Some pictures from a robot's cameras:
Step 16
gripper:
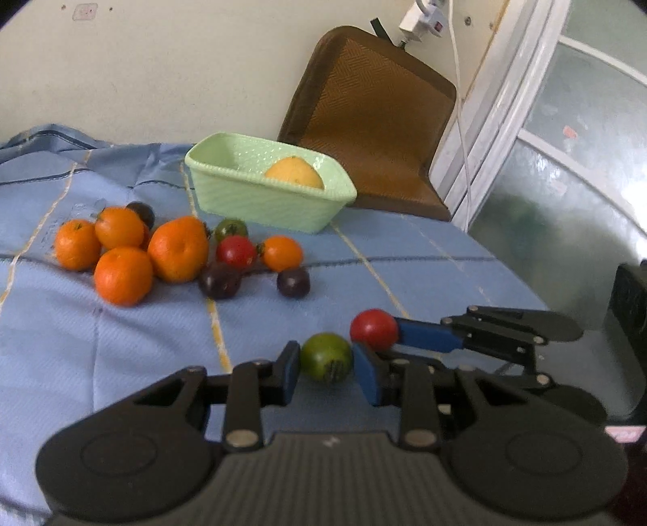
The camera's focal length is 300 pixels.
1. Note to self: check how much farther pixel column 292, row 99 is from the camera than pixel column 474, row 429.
34.6 cm
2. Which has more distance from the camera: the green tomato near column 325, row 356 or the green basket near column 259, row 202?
The green basket
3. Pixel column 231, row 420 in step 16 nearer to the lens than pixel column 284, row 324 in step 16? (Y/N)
Y
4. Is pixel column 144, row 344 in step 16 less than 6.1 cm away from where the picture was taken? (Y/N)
N
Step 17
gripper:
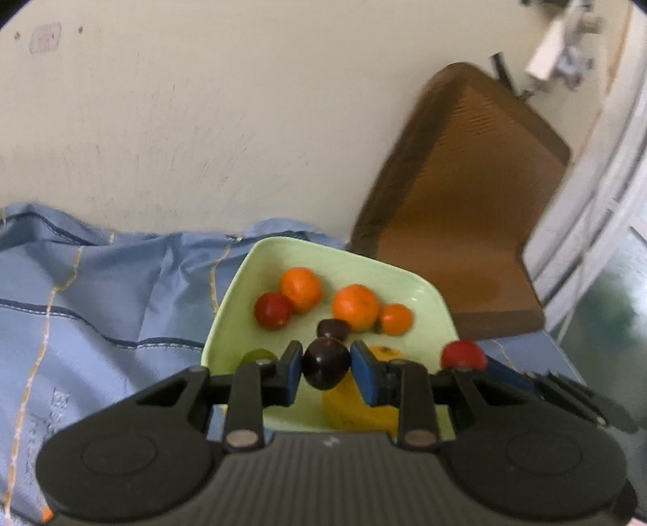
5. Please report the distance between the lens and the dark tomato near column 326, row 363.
14.3 cm
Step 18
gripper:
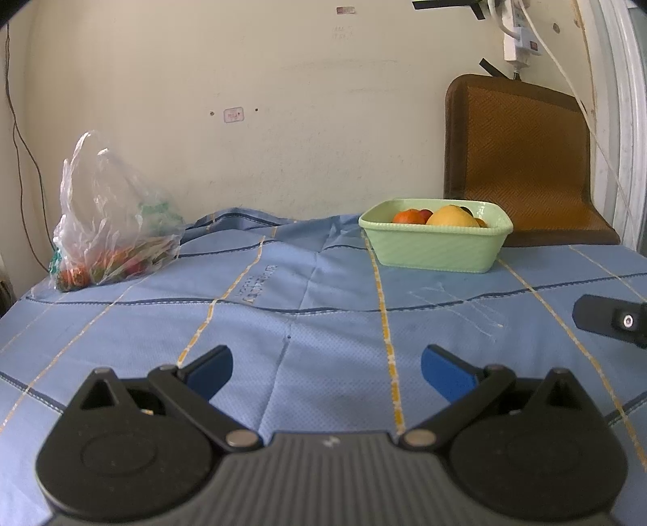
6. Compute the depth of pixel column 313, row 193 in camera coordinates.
48.7 cm
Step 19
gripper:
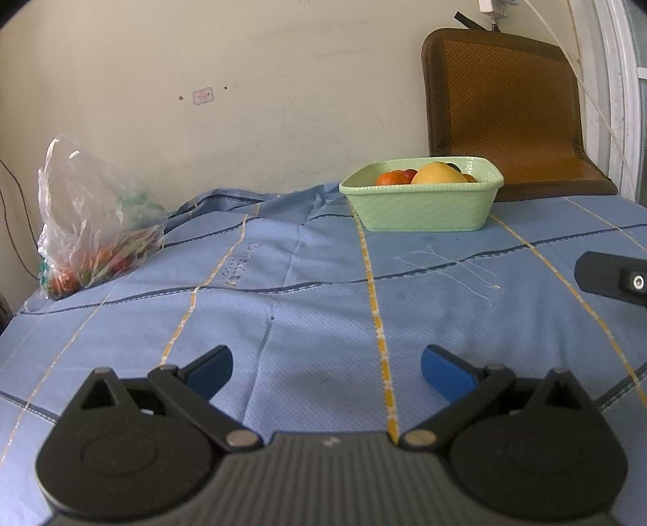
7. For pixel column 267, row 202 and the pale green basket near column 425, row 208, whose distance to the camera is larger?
Pixel column 267, row 202
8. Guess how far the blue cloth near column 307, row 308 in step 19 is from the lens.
21.4 cm
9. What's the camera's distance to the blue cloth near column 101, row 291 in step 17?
20.1 cm
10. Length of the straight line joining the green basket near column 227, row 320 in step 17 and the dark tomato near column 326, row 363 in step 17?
7.4 cm
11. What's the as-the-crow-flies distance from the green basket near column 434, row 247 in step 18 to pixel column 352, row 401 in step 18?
19.1 cm
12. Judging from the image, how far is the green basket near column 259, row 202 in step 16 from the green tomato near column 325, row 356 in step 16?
17.3 cm
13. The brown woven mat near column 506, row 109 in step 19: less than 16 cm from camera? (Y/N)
N
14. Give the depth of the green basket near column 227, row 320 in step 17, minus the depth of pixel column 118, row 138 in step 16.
-13.0 cm
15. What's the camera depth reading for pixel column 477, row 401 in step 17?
7.4 cm
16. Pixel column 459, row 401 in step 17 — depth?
8.2 cm
